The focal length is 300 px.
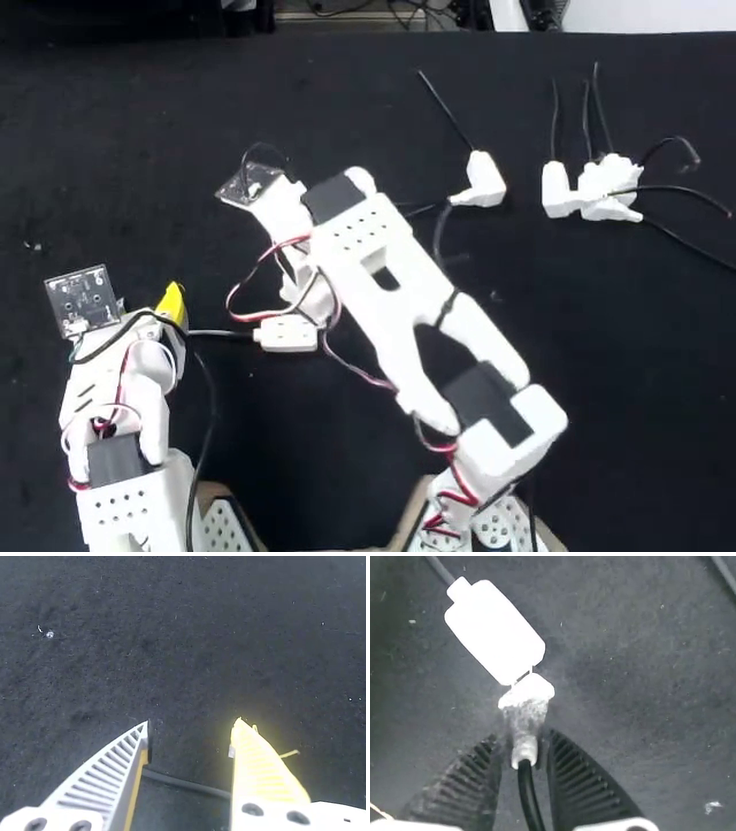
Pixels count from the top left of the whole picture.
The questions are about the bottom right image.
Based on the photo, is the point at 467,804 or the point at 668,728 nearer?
the point at 467,804

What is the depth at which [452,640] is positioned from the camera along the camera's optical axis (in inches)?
6.69

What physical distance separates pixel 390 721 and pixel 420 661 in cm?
5.2

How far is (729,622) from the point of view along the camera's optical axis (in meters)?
0.163

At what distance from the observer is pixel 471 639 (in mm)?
159

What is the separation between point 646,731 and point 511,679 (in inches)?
3.66

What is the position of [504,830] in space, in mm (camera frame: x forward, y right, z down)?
(244, -39, 110)

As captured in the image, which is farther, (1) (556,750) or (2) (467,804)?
(1) (556,750)

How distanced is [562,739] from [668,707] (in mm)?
94

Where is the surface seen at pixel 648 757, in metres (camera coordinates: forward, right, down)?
(0.207, 0.064, 0.043)

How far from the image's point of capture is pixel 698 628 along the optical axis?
0.541ft

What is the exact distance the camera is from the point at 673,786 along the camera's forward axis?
218 millimetres

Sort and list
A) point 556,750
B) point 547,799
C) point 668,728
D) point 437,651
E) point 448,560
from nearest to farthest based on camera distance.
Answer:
1. point 556,750
2. point 448,560
3. point 437,651
4. point 668,728
5. point 547,799

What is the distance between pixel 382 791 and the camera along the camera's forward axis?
0.227m

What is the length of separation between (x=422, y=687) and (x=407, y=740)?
4.5 cm

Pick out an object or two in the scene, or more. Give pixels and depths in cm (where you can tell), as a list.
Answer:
- white two-prong plug (525, 704)
- white outlet socket (492, 630): 15.7 cm

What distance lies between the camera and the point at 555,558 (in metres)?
0.148

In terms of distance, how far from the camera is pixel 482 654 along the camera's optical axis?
0.163m
